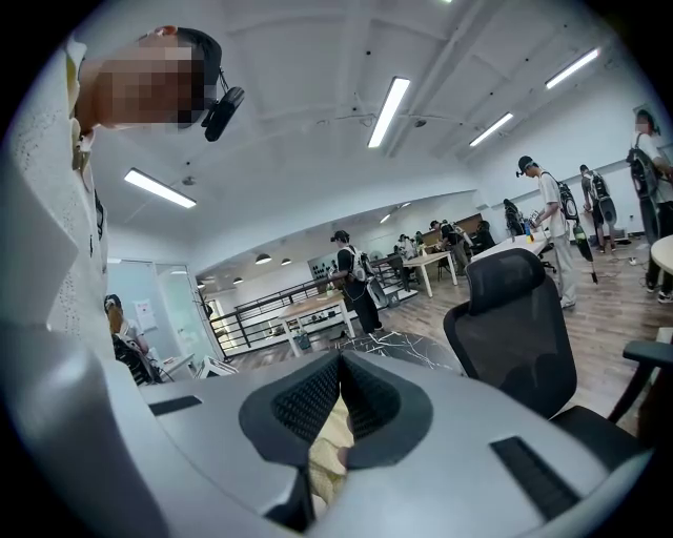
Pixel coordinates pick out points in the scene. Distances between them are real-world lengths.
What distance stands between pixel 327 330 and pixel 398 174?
4.333 meters

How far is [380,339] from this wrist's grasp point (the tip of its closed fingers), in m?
0.791

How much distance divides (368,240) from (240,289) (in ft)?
17.004

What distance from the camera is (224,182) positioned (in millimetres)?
2818

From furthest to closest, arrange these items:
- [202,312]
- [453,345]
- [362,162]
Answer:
1. [362,162]
2. [202,312]
3. [453,345]

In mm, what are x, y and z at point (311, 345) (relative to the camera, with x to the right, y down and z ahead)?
(-505, 1387, 2854)

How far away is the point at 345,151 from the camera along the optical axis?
10.833 feet

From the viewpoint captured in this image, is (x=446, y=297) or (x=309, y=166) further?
(x=309, y=166)

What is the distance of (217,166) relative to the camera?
7.655 ft

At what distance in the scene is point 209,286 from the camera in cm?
479.4

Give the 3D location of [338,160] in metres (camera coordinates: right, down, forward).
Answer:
(0.000, -2.846, 3.468)

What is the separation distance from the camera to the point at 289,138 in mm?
2464

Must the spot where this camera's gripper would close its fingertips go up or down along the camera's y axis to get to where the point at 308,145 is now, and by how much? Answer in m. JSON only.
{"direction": "up", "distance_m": 2.803}

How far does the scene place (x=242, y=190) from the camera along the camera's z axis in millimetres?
3177

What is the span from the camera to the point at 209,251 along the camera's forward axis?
3.118 m

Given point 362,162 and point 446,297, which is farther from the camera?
point 362,162

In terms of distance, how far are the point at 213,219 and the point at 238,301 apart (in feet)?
10.239

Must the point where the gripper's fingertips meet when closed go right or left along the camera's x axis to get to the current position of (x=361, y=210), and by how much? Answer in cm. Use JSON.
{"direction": "right", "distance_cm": 54.6}

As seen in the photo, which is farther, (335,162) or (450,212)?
(450,212)

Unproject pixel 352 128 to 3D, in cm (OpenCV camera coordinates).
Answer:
(31.1, -305.8, 263.1)

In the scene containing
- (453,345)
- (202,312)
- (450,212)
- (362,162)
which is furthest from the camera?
(450,212)

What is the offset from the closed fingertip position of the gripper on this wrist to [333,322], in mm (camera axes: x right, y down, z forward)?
(-94, 1126, 3582)

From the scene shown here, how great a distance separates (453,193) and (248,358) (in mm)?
7157

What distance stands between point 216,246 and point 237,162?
1934 mm

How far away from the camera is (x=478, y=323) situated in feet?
1.361

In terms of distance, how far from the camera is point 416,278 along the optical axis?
4866 millimetres

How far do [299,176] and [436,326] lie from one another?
163.10 inches
